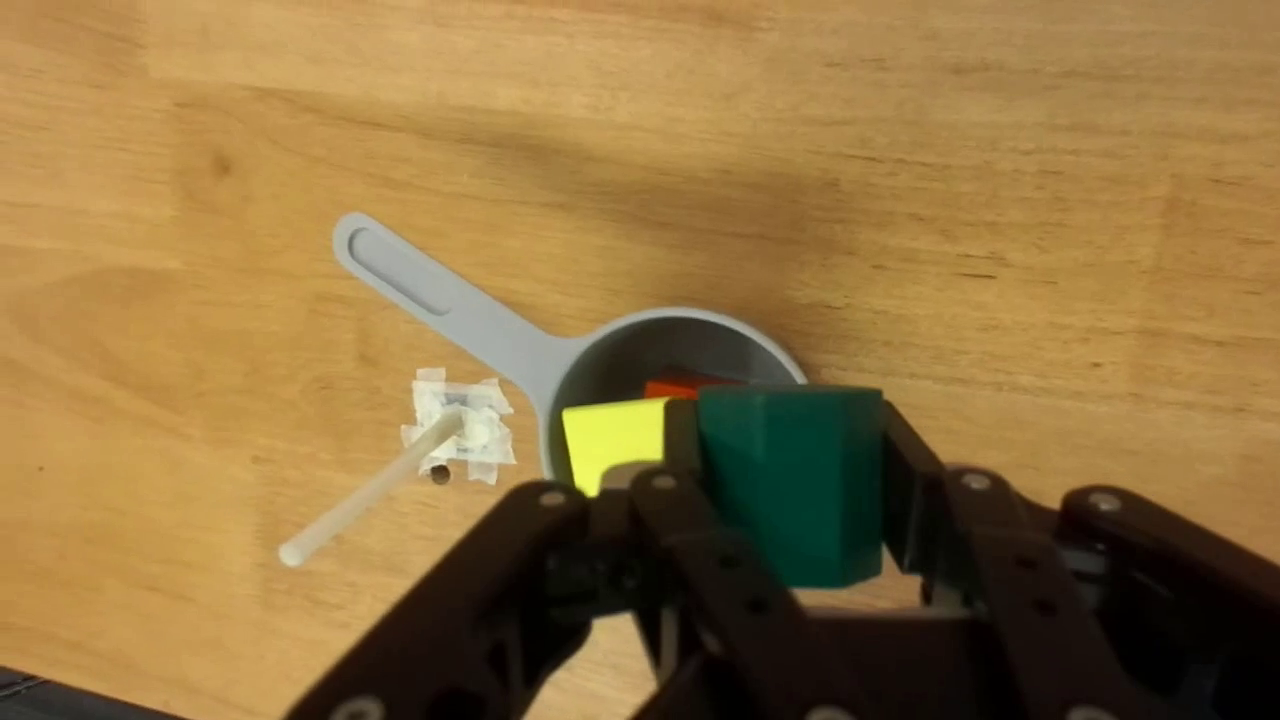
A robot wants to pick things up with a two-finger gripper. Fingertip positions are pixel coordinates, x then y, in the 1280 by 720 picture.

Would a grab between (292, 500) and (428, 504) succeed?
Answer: Yes

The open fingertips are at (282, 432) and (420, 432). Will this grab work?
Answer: No

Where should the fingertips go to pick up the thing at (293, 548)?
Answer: [[316, 488], [403, 501]]

